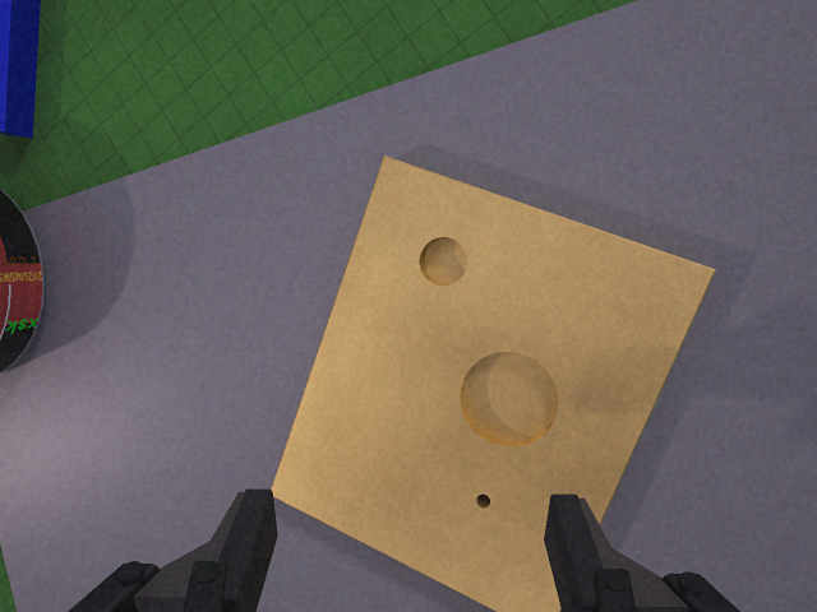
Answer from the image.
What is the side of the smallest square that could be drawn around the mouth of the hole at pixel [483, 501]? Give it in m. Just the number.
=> 0.004
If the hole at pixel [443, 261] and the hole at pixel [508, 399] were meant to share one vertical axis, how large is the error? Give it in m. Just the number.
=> 0.047
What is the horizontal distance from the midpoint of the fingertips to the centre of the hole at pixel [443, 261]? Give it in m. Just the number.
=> 0.062
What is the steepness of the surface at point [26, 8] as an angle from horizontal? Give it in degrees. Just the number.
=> 90
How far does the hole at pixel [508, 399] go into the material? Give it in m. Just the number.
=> 0.005
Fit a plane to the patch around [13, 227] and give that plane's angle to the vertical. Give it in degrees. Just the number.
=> 0
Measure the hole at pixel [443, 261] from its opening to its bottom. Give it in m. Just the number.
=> 0.007
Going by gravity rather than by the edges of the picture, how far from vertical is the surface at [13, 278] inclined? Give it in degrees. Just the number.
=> 0
